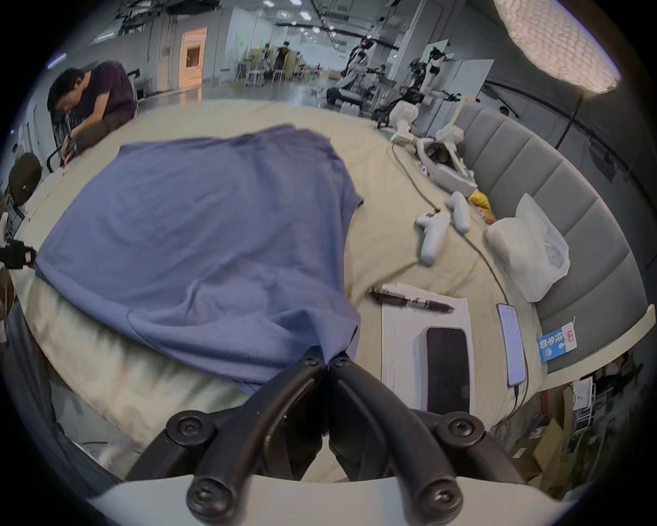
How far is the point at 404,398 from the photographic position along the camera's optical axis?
0.586ft

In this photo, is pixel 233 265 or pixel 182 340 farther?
pixel 233 265

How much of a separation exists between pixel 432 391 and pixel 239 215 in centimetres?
34.6

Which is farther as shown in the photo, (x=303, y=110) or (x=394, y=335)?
(x=303, y=110)

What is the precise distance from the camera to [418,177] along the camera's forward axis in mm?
518

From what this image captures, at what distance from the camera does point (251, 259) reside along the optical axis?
0.222 m

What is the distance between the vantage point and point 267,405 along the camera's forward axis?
57 mm

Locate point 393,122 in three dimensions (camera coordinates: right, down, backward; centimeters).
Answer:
(27.9, -60.9, -66.7)

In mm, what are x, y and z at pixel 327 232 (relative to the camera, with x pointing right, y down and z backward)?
(-2, -44, -268)

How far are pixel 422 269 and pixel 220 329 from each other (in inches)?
11.78

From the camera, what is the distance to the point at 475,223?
0.459 meters

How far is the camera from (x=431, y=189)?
19.37 inches

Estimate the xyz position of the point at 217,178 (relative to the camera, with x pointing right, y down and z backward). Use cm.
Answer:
(-19.8, -15.1, -28.8)

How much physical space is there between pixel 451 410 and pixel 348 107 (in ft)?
12.010

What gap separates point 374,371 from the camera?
0.631ft

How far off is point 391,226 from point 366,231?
2.29 inches

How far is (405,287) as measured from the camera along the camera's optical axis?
27.0 cm

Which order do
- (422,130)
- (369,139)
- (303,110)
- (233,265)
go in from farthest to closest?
(422,130), (303,110), (369,139), (233,265)

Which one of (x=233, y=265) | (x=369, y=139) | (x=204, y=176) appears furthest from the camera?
(x=369, y=139)

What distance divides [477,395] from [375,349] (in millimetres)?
194

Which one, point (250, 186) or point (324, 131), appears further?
point (324, 131)

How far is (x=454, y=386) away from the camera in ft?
0.617
